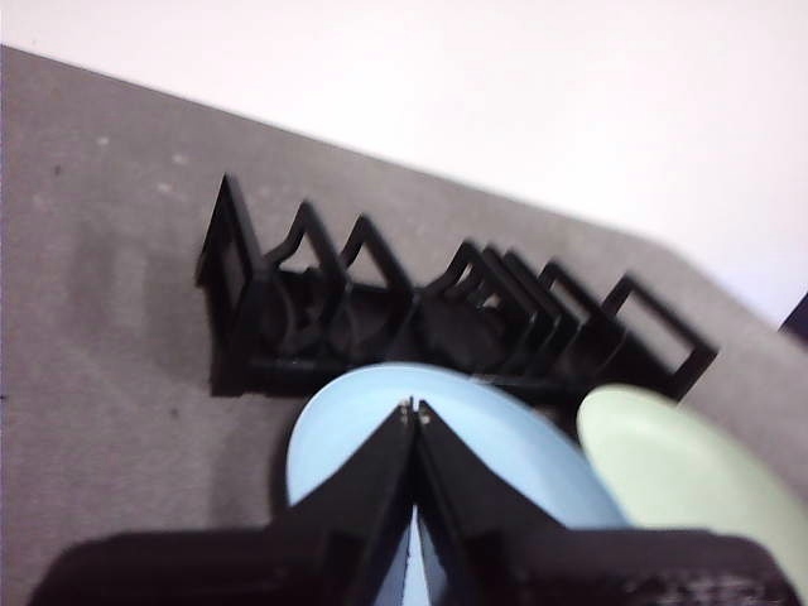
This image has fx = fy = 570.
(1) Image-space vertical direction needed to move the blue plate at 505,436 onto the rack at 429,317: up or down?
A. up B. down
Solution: A
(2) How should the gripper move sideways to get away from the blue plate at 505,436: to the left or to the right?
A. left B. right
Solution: A
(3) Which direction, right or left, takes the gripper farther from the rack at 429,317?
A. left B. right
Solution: A
